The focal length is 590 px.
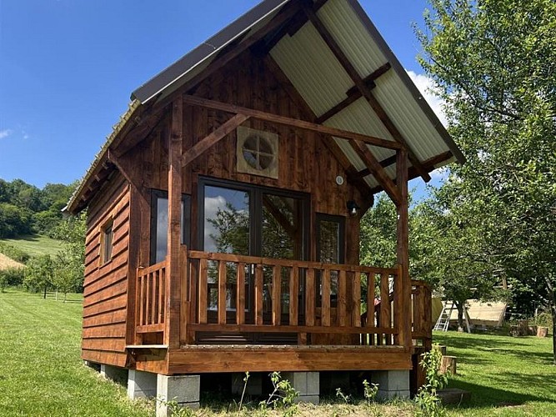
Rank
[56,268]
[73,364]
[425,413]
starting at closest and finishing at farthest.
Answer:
[425,413]
[73,364]
[56,268]

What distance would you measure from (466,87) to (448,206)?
4659mm

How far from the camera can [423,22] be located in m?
16.2

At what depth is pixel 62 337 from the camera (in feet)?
56.4

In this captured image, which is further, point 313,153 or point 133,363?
point 313,153

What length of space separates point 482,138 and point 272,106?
638cm

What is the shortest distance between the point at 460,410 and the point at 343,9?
5791 mm

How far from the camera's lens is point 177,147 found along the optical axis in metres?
6.96

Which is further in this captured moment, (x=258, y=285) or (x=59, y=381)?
(x=59, y=381)

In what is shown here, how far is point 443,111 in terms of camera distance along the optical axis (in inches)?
594

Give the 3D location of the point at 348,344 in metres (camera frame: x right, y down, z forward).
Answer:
(1.18, 2.28, 9.87)

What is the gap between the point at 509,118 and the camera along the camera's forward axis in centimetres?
1412

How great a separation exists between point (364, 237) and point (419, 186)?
30.4 ft

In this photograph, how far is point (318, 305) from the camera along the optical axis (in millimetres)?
9602

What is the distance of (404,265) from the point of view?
854 centimetres

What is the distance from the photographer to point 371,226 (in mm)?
22484

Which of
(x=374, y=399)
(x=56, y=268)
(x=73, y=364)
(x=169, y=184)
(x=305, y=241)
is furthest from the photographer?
(x=56, y=268)

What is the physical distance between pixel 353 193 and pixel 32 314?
20.1m

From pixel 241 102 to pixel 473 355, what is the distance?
40.4 ft

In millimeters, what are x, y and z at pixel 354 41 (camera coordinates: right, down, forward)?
(1092, -2381, 8344)

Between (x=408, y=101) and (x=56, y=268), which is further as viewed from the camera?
(x=56, y=268)

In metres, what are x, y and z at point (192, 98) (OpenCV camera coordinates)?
(-1.06, -1.35, 7.20)

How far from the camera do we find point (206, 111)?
909 centimetres
